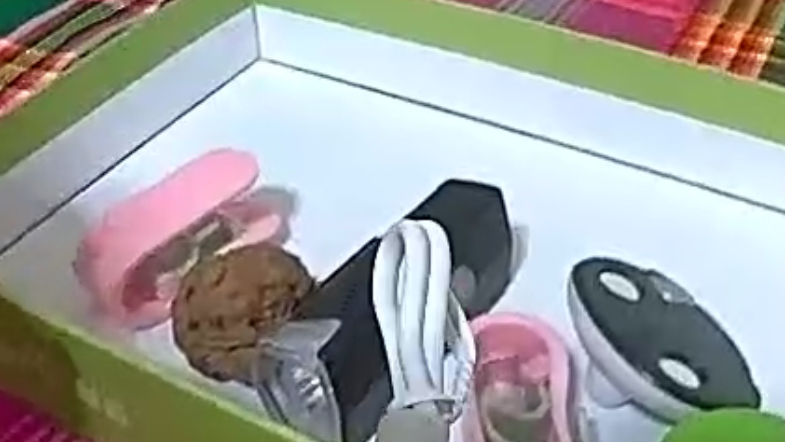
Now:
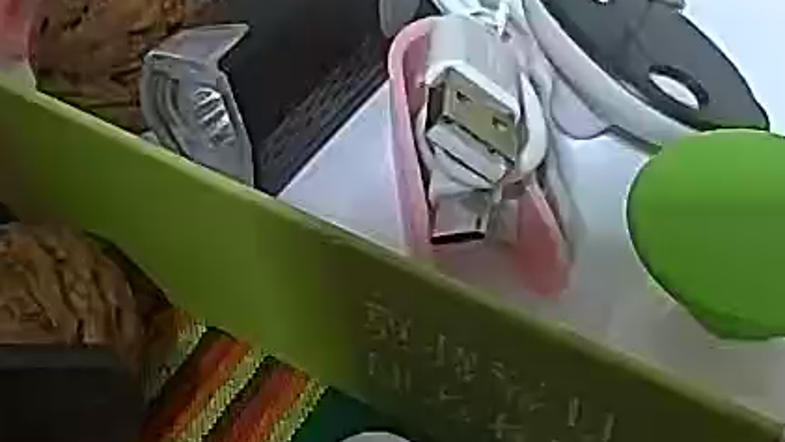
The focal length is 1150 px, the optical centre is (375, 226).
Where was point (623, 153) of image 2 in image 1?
[643, 423]
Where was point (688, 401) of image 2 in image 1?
out of view
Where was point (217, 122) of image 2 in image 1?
[312, 394]
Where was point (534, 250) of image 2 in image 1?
out of view
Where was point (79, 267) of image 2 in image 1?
out of view
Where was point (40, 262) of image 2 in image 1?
out of view
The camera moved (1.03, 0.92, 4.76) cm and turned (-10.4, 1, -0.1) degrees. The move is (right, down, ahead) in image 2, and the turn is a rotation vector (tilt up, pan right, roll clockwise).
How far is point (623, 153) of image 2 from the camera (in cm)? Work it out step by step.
In image 1: (643, 423)
Lens distortion: small
Corrected for the turn = (643, 423) rotated by (10.4, -1, 0.1) degrees = (618, 212)
Parallax in y = 212 - 153 = 59 px
Pixels from centre = 212 - 226 = -14 px
Depth = (focal length × move down - pixels from centre × move ahead) / parallax = (1150 × 0.92 - (-14) × 4.76) / 59 = (1058 - (-66.64)) / 59 = 1124.64 / 59 = 19.1 cm
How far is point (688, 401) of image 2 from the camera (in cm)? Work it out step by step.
In image 1: out of view, so can't triangulate
Depth by eye ≈ 11.4 cm
